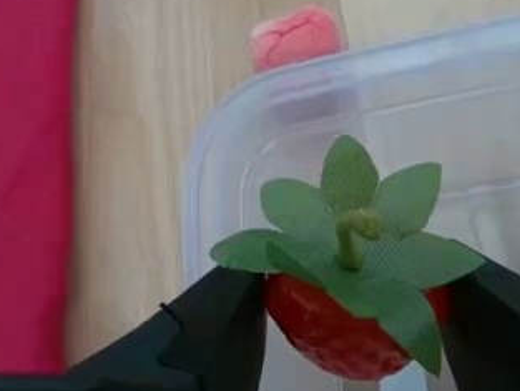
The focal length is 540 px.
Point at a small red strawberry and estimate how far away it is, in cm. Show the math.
Pixel: (359, 270)
Endpoints: (297, 180), (439, 336)
Apparent size = √((439 − 297)² + (336 − 180)²) = 211 px
Real size ≈ 3.4 cm
Distance from the camera = focal length × real size ÷ apparent size = 540 × 3.4 ÷ 211 = 8.7 cm
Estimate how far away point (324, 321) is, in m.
0.08
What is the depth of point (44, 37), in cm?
19.7
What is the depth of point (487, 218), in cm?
15.0
